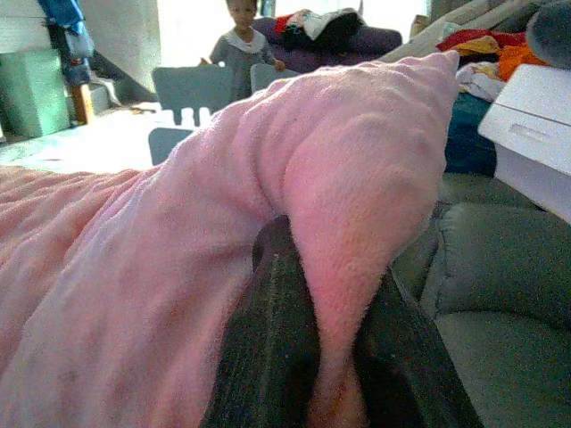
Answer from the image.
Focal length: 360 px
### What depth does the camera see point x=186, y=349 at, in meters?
0.085 meters or so.

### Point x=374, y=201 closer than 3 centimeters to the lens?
no

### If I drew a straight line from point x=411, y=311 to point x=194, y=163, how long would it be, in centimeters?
approx 7.8 centimeters

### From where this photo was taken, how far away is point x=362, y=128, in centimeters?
I'd estimate 8.4 centimeters.

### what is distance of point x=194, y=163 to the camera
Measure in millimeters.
Close to 113 millimeters.

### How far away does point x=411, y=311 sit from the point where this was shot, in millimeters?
The camera is 63 millimeters from point x=411, y=311.

